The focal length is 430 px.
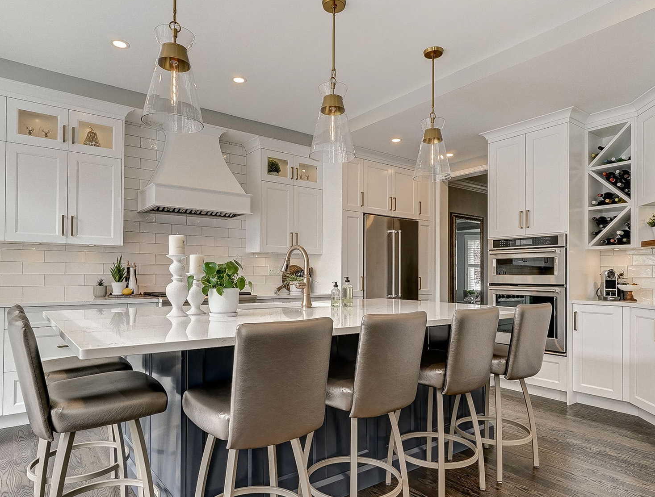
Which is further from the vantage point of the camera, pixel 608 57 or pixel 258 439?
pixel 608 57

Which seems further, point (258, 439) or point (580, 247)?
point (580, 247)

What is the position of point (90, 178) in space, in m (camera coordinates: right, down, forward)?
(-2.02, -0.59, 3.75)

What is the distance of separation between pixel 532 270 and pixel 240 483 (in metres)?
3.41

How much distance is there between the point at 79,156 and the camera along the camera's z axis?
372 cm

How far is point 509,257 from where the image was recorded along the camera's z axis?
170 inches

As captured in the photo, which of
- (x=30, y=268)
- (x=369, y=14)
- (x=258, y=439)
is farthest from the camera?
(x=30, y=268)

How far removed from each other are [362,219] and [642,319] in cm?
283

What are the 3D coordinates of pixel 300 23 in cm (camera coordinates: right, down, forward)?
(-18, -149, 296)

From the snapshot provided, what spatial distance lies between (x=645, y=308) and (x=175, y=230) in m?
4.25

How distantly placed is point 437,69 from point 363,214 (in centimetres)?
187

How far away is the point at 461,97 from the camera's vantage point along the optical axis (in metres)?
3.62

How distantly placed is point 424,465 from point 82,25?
3467mm

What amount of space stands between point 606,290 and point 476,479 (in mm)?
2497

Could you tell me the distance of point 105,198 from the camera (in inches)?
150

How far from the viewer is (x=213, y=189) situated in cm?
421

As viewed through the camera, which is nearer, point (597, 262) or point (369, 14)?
point (369, 14)

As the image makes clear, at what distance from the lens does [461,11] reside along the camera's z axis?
278 cm

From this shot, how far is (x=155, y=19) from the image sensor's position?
297cm

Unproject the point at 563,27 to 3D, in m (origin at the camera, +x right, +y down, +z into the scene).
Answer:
(1.54, -1.43, 2.85)

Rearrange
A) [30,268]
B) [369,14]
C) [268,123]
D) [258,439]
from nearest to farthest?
[258,439] < [369,14] < [30,268] < [268,123]

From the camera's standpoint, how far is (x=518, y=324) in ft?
7.37

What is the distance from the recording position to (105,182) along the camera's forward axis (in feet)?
12.5
